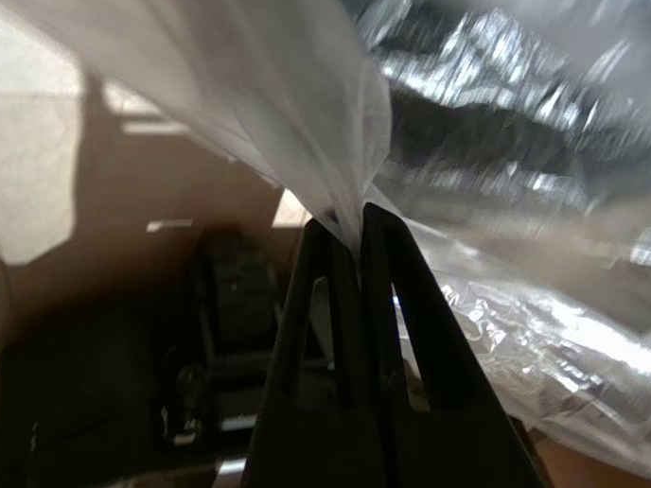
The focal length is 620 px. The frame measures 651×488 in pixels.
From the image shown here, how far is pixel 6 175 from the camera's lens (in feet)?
1.691

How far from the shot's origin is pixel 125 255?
0.641 metres

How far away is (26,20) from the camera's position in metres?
0.404

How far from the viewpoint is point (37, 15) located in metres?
0.388

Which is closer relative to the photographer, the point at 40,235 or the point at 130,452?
the point at 130,452

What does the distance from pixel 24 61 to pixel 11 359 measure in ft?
1.109

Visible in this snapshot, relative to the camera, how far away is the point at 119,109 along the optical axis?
497 millimetres

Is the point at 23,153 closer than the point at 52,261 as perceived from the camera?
Yes

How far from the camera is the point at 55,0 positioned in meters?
0.370

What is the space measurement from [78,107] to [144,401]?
0.799 feet

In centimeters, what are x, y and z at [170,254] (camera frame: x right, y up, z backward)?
(-17.3, -1.1, -65.8)

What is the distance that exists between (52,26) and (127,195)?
206mm

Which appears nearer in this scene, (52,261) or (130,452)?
(130,452)

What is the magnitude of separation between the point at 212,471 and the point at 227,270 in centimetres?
18.5

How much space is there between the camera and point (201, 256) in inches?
24.14

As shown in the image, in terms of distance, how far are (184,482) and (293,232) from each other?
0.300 metres

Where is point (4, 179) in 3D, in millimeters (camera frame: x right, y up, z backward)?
(-284, 57, -518)

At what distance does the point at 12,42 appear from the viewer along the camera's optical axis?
0.426m

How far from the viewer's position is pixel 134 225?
1.996 feet

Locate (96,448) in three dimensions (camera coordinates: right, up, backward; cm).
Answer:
(-18.4, -16.2, -47.1)

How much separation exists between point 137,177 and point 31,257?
15.3cm
